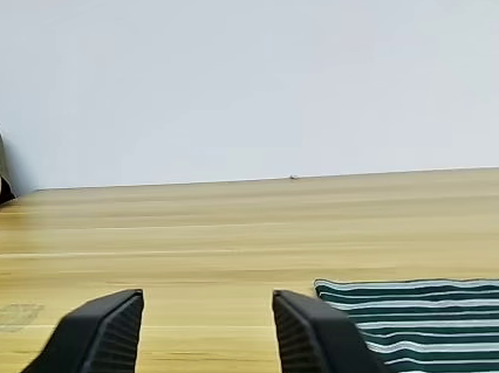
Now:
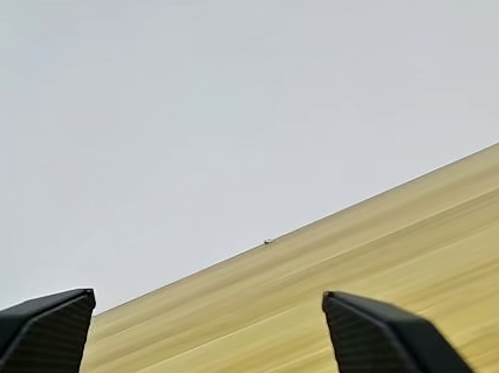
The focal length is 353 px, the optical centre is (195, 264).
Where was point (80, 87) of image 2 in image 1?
out of view
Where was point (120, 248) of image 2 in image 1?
[164, 130]
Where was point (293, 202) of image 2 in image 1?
[331, 146]
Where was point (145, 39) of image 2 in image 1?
out of view
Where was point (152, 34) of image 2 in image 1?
out of view
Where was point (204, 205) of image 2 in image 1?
[252, 118]
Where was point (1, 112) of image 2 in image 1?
out of view
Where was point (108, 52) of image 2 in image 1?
out of view
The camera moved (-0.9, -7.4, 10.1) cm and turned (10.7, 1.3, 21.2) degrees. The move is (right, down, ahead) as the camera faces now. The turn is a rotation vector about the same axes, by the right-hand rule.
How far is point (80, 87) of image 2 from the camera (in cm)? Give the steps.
In image 1: out of view, so can't triangulate
Depth by eye: about 68.0 cm
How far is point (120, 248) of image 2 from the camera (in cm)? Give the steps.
In image 1: (164, 130)
Lens distortion: small
With the camera's turn undone = (164, 130) rotated by (-10.7, -1.3, -21.2) degrees = (125, 220)
Parallax in y = 220 - 248 = -28 px
Pixels from centre = 220 - 264 = -44 px
Depth = (focal length * move down - pixels from centre * move ahead) / parallax = (353 * (-7.4) - (-44) * 10.1) / (-28) = (-2612.2 - (-444.4)) / (-28) = -2167.8 / (-28) = 77.4 cm
